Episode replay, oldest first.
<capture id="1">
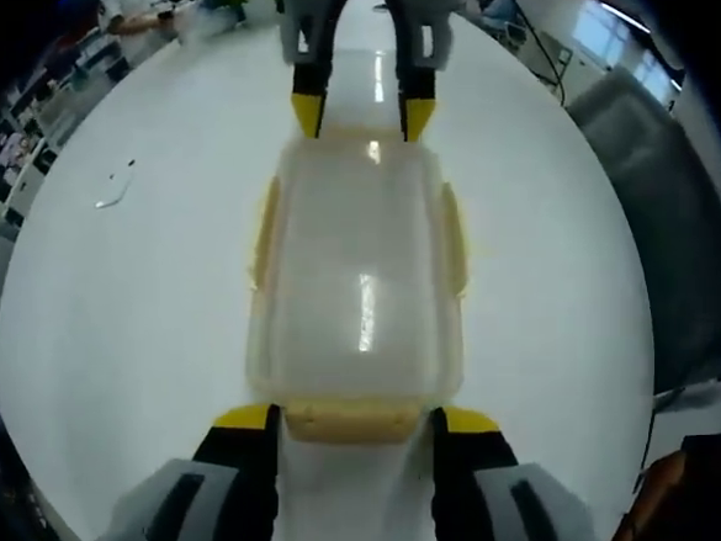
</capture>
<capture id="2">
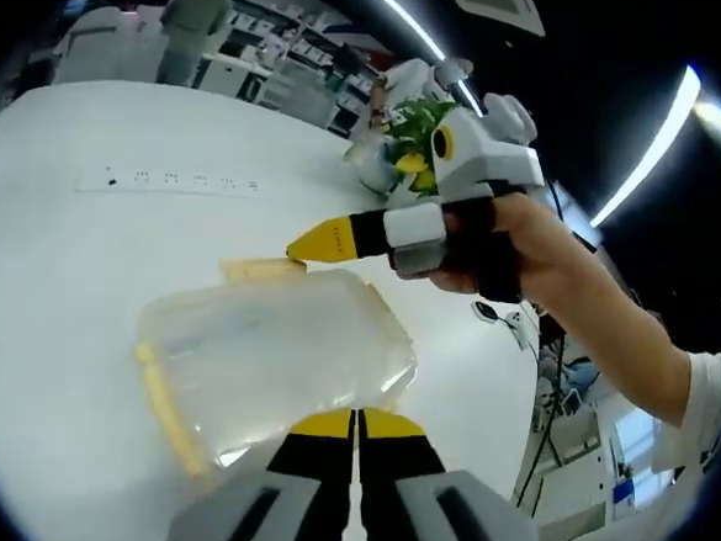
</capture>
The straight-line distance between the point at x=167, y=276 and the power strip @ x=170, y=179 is 16.3 cm.
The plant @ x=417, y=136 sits 47.7 cm from the camera.
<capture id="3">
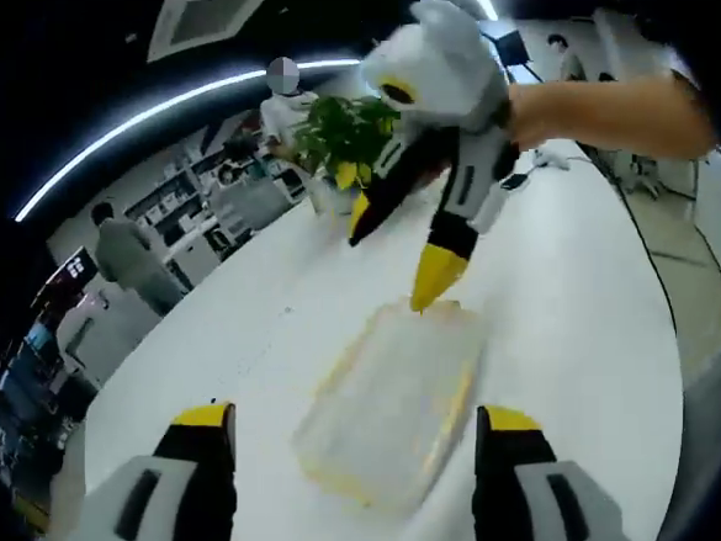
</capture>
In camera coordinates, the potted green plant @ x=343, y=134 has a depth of 47.4 cm.
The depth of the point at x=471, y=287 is 33.6 cm.
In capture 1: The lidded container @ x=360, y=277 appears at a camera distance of 13.5 cm.
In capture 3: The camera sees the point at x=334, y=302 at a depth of 42.6 cm.
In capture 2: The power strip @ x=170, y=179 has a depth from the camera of 25.4 cm.
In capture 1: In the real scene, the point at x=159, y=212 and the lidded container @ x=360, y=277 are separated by 17.6 cm, point to point.
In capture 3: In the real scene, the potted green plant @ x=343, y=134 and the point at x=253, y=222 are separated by 216.0 cm, point to point.
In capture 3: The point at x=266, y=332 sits 42.6 cm from the camera.
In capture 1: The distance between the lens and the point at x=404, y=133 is 16.8 cm.
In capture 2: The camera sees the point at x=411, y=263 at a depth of 15.2 cm.
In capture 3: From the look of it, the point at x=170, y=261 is 214.2 cm from the camera.
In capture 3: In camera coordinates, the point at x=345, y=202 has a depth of 73.3 cm.
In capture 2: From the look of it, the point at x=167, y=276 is 18.0 cm from the camera.
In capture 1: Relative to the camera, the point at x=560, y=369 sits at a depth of 12.5 cm.
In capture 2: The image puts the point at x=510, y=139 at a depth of 13.5 cm.
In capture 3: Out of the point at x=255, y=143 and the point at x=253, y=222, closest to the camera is the point at x=253, y=222.
